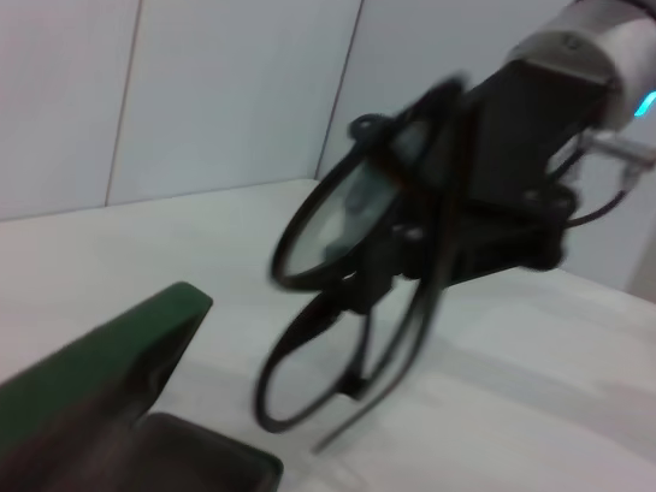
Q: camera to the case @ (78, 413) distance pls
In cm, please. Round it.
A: About 21 cm.
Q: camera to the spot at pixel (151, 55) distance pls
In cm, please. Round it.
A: About 58 cm.
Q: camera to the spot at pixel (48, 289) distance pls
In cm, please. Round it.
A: About 44 cm.
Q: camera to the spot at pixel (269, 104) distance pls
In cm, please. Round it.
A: About 77 cm.
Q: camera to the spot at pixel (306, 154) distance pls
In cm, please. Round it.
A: About 90 cm.
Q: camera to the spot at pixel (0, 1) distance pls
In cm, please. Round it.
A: About 44 cm.
